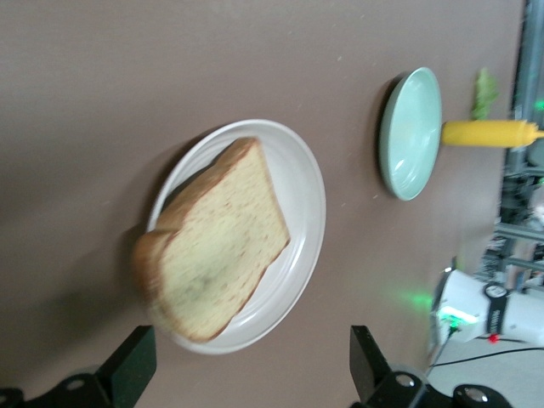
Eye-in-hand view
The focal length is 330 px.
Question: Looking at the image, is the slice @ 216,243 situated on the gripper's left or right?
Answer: Left.

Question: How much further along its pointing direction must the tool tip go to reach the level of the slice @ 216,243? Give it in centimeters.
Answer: Approximately 8 cm.

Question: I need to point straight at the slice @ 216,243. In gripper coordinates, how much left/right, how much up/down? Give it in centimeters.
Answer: 3 cm left; 3 cm up.

